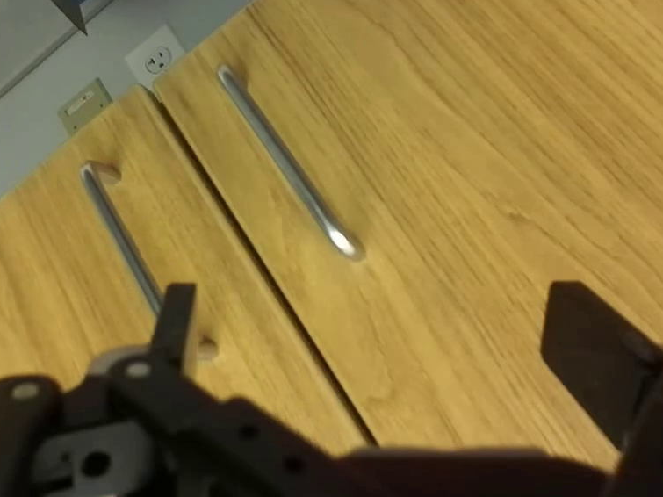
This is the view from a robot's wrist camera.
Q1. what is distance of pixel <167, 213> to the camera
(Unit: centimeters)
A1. The camera is 31.0cm from pixel <167, 213>.

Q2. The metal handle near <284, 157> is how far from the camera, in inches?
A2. Depth: 11.5in.

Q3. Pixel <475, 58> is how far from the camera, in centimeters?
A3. The camera is 29.2cm from pixel <475, 58>.

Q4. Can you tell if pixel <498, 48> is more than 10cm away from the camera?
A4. Yes

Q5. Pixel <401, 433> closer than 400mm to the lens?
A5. Yes

